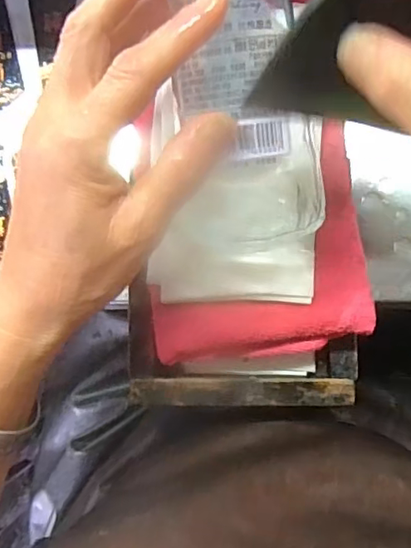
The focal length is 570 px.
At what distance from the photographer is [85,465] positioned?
0.417 meters

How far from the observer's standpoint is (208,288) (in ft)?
0.955

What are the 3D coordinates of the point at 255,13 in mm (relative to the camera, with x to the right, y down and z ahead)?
(19, -99, 219)

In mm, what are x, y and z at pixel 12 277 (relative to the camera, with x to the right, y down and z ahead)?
(-79, 2, 237)

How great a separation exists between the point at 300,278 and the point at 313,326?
0.025 meters

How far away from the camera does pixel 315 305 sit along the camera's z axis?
0.928ft

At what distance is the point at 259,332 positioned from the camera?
28.2cm

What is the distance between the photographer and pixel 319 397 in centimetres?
29.4

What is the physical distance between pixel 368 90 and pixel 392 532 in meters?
0.179

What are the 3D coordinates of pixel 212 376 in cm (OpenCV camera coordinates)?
(0.4, 5.5, 30.7)

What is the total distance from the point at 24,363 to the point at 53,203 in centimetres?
7.1

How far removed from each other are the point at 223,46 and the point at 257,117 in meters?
0.030

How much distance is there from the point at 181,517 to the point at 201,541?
17 millimetres

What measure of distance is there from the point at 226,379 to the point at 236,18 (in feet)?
0.575

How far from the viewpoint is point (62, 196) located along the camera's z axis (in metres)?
0.215

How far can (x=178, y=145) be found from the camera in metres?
0.221

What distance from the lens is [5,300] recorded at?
0.788 ft

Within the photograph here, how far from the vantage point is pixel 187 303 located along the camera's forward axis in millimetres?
293
